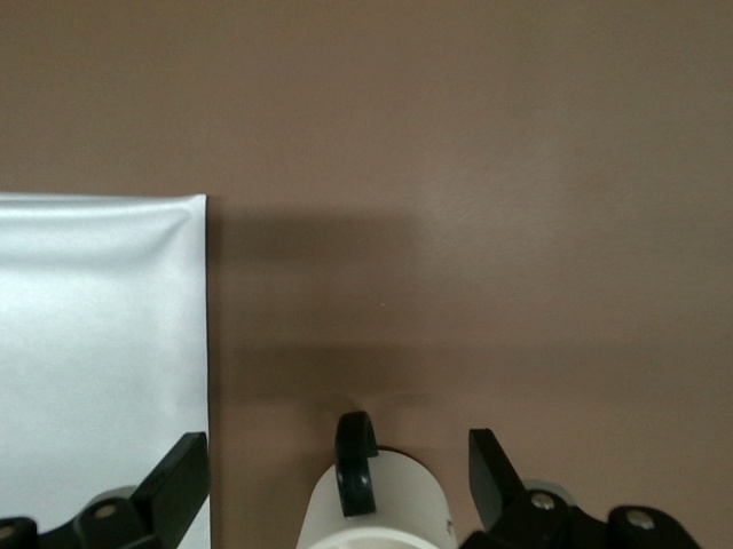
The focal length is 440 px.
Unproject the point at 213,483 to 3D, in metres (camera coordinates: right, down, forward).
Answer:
(-0.106, 0.142, 0.301)

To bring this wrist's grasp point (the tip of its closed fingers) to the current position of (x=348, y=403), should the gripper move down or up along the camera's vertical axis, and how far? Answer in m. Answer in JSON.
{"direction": "down", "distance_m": 0.024}

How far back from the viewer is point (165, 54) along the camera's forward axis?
10.97 inches

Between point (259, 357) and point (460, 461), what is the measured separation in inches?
5.94

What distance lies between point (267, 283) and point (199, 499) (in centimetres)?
16.2

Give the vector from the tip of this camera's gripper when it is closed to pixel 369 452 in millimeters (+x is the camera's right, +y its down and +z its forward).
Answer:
(11, 50, 111)

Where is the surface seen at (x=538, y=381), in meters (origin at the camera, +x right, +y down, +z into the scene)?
(0.110, 0.069, 0.288)

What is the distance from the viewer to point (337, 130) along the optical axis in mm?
279

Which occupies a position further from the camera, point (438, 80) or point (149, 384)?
point (149, 384)

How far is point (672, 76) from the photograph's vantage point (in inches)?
10.62

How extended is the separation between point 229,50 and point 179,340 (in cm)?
18.9

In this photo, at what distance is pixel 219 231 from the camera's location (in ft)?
0.939

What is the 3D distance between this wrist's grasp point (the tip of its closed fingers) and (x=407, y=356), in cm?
13.0

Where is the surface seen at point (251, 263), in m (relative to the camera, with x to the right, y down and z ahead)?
(-0.076, -0.008, 0.287)

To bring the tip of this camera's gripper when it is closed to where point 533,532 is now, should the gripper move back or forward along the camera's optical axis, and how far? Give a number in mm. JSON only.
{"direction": "back", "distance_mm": 70}

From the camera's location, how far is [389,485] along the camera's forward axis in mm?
243

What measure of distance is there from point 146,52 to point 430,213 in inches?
8.17

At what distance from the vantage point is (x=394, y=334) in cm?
28.8

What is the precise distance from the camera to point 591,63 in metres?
0.271

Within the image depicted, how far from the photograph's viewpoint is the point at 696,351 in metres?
0.283

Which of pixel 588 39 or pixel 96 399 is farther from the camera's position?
pixel 96 399

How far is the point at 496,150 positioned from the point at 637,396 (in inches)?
7.24

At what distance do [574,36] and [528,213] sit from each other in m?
0.111

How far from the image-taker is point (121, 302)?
290mm
